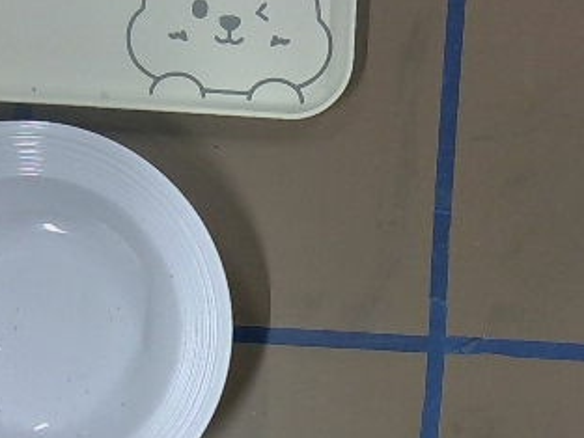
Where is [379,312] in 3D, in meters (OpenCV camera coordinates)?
(0.051, 0.054, 0.493)

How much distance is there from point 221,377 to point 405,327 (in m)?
0.11

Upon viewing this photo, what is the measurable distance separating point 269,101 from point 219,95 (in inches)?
1.13

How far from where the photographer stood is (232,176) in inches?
19.74

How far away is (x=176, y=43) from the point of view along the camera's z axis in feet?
1.65

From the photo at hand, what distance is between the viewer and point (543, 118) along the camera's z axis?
0.49 meters

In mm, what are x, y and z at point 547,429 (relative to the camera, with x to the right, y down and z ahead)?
(148, 122, 484)

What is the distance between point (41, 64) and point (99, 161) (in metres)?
0.07

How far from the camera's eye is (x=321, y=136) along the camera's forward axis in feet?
1.63

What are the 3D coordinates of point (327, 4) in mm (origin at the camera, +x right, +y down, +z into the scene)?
(20, -120, 497)

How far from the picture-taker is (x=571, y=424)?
0.48 meters

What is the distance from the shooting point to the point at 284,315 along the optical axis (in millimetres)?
498

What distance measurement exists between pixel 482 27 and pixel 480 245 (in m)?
0.12

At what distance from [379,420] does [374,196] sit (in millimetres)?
130

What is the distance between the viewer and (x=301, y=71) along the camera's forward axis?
1.634ft

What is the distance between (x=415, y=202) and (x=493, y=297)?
7.1cm

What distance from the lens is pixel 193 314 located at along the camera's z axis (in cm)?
47.1

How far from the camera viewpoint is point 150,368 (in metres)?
0.49
